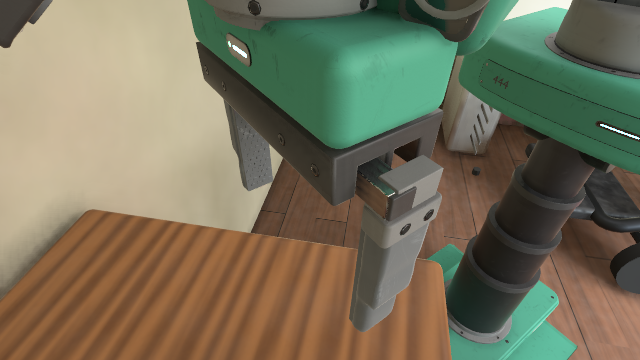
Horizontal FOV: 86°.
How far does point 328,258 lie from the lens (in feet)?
1.540

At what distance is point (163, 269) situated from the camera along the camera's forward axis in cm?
45.3

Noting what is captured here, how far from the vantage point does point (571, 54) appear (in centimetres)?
46.7

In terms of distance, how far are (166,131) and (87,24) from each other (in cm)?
27.5

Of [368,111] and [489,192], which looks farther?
[489,192]

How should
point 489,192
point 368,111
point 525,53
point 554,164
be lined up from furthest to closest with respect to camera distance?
point 489,192
point 554,164
point 525,53
point 368,111

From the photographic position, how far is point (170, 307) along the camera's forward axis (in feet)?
1.354

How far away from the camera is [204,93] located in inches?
36.33

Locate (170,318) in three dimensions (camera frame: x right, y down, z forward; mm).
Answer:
(-176, 163, 402)

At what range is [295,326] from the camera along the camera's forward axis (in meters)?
0.397

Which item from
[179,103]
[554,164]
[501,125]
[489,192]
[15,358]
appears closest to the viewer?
[15,358]

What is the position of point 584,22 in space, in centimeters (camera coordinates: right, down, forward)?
(33.6, -20.0, 43.6)

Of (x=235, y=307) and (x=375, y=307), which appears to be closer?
(x=375, y=307)

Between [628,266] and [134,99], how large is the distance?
1.579 m

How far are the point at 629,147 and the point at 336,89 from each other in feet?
1.630

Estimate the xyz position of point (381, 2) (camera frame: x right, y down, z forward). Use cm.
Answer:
(1.9, -5.4, 10.4)

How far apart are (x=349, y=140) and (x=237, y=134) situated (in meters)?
0.129

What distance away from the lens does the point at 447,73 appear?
0.103 metres

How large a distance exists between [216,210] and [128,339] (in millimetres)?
726

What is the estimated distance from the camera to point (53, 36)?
0.479 metres

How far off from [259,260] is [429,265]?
0.230 metres

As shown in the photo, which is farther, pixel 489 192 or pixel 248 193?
pixel 489 192

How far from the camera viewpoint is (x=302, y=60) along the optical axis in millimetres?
88
